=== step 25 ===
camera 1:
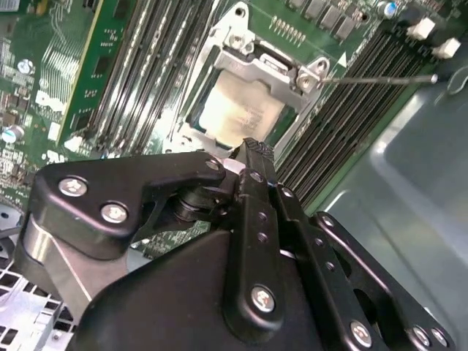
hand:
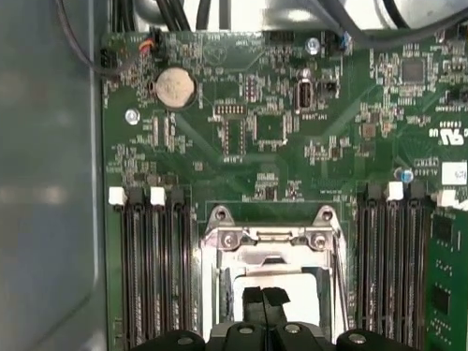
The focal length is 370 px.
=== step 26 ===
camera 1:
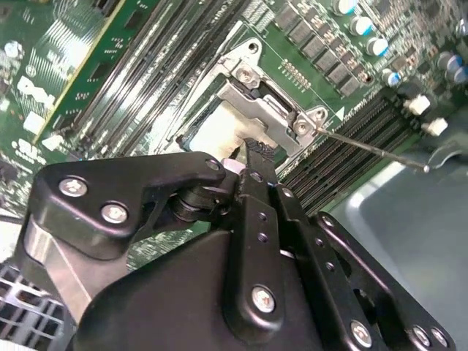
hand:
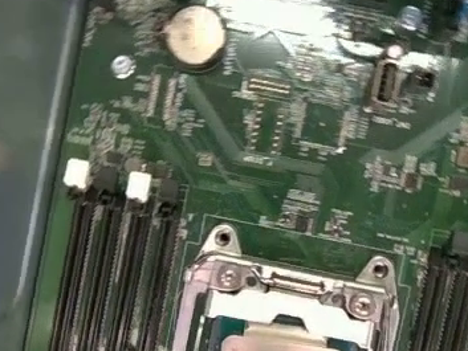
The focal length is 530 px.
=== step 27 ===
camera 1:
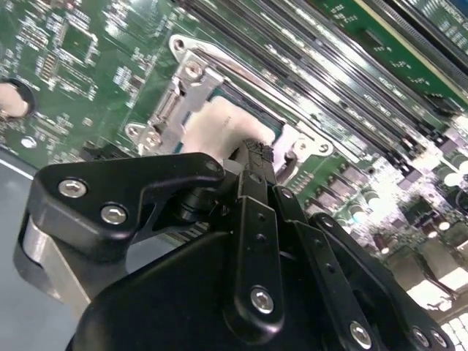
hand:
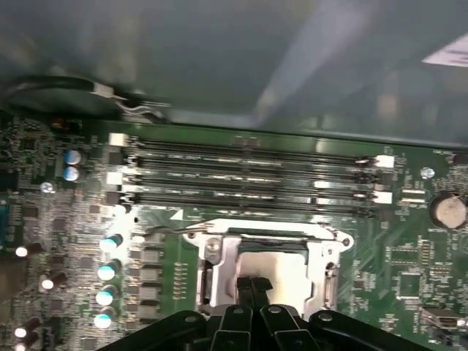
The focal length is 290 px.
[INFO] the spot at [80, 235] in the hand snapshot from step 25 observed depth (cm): 18.1
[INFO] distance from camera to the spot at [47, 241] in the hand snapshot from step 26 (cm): 18.4
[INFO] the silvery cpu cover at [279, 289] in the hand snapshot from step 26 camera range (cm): 17.7
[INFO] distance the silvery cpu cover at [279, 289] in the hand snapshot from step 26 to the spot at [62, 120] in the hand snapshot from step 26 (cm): 9.6
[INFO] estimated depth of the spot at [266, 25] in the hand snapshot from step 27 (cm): 7.2
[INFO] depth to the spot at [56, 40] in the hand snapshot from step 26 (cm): 17.6
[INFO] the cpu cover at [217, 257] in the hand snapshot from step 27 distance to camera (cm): 16.5
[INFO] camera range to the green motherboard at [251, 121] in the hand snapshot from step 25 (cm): 19.3
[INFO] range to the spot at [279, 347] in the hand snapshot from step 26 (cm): 17.3
